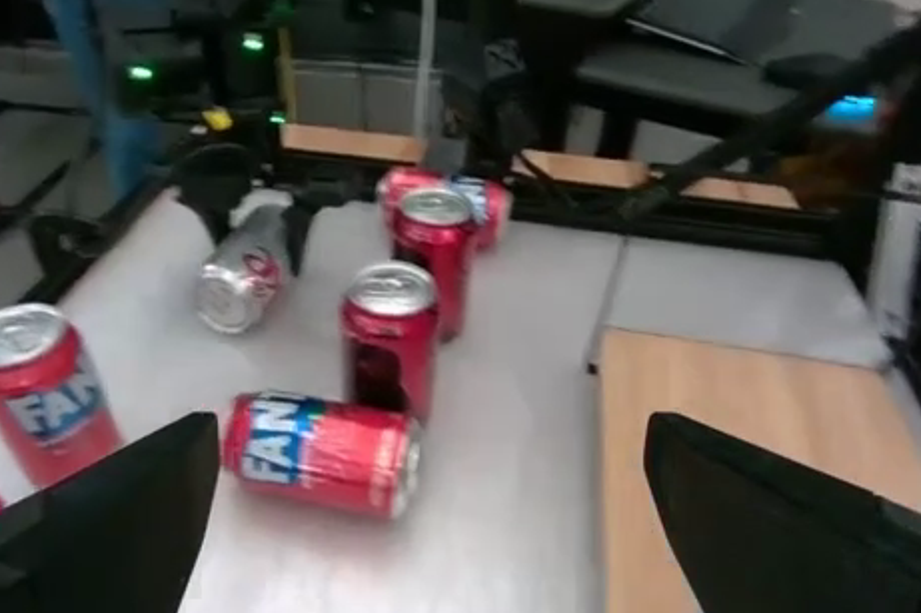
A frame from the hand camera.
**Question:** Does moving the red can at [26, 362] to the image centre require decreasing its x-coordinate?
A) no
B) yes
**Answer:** A

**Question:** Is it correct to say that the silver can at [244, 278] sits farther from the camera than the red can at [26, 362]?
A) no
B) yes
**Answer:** B

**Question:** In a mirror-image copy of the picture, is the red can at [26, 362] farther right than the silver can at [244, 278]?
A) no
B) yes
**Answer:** B

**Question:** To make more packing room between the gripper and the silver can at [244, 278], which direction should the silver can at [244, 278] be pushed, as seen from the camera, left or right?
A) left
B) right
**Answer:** A

